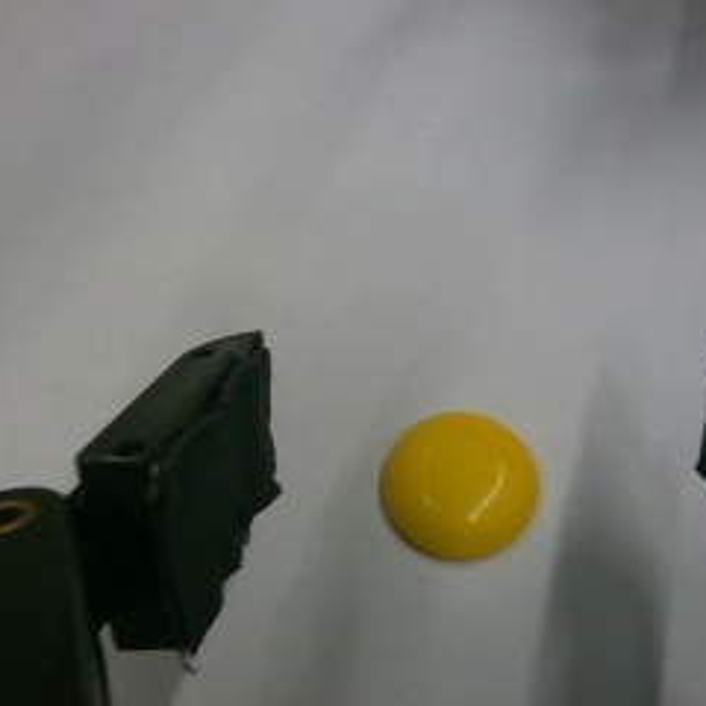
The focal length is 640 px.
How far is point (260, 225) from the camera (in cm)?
16.0
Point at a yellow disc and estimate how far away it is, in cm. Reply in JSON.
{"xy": [463, 486], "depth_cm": 11.7}
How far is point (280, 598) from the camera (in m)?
0.112
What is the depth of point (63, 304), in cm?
14.5
